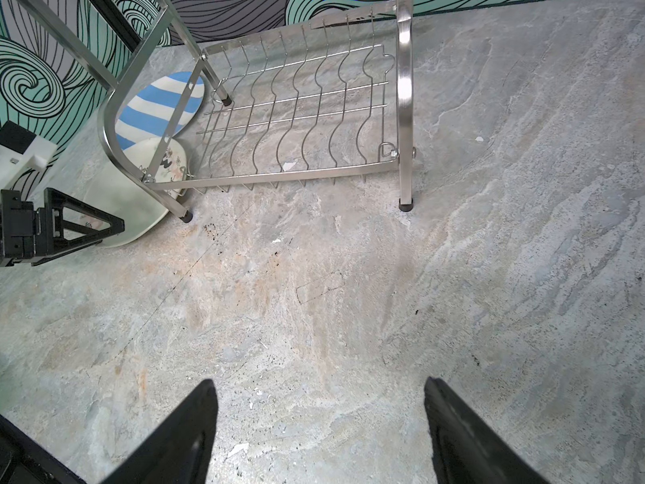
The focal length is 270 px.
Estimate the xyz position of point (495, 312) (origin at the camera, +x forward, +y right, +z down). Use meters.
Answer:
(0.250, 0.157, 0.060)

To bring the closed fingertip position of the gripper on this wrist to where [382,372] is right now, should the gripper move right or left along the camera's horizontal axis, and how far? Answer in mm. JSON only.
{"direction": "right", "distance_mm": 57}

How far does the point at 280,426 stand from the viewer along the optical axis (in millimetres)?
257

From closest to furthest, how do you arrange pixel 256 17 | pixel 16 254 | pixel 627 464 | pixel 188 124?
pixel 627 464 < pixel 16 254 < pixel 188 124 < pixel 256 17

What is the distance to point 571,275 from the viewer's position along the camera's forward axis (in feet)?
0.812

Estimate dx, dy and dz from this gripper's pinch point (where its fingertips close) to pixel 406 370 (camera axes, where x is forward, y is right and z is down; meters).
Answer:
(0.155, 0.078, 0.060)

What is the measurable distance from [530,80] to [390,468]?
43.6 centimetres

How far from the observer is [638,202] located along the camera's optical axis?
0.257 meters

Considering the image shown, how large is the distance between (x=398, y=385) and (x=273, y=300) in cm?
15.0

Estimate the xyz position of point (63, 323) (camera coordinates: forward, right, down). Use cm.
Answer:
(37.9, -36.6, 10.7)

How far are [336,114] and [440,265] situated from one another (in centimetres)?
25.9

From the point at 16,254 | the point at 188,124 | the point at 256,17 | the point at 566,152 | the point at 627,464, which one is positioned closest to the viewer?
the point at 627,464

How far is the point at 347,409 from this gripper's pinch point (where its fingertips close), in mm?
181

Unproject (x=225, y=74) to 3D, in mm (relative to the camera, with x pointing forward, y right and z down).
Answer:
(538, -194, -316)

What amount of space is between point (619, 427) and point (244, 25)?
0.803 meters

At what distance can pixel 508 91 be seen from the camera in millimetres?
346

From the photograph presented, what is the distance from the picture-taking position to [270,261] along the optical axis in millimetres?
332

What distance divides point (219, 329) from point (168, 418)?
0.256m

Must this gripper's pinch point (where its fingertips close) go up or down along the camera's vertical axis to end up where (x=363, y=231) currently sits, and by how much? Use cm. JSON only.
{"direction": "up", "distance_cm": 6.0}

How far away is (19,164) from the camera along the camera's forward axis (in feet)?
0.969

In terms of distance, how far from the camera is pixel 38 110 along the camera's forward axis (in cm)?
57.5

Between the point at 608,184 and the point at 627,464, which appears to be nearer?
the point at 627,464

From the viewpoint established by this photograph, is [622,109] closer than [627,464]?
No

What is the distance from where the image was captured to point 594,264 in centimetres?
24.6

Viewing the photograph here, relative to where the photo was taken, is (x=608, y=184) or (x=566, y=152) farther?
(x=566, y=152)

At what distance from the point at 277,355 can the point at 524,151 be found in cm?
34.3

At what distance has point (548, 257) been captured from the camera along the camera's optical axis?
25.8cm
